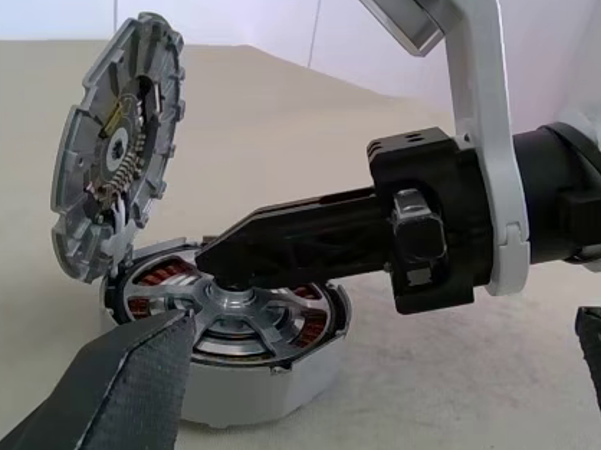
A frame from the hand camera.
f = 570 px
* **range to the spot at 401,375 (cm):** 23.9
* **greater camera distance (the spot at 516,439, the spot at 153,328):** spot at 516,439
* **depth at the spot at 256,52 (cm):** 88.1
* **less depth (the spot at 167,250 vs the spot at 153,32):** spot at 153,32
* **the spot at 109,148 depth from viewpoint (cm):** 17.4
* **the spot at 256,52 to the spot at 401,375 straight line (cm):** 72.7
